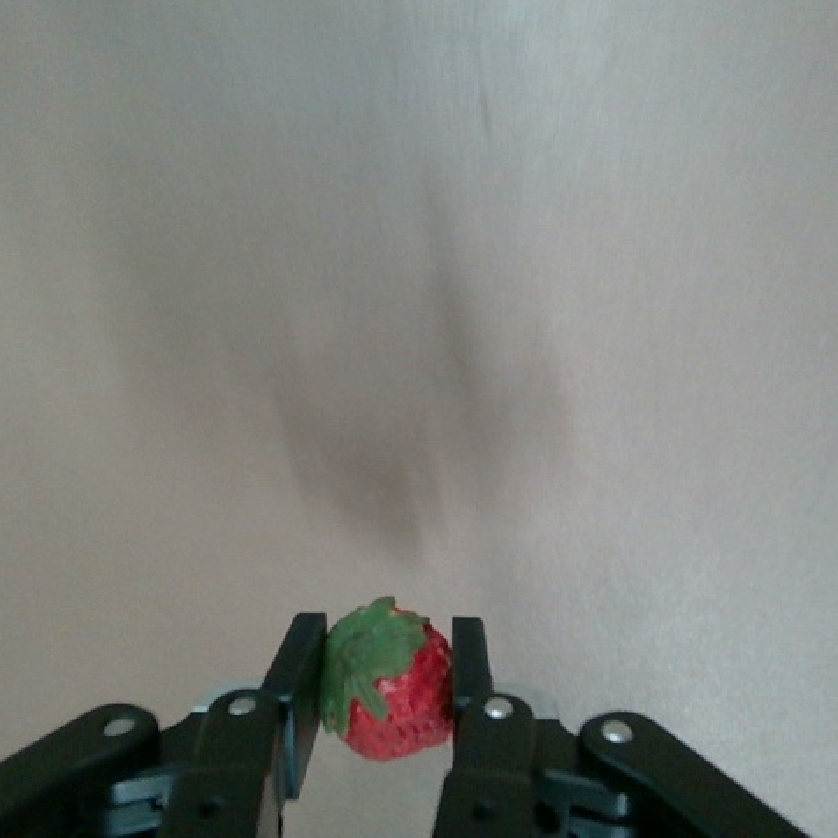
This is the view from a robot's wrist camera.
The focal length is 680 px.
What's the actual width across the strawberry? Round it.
3cm.
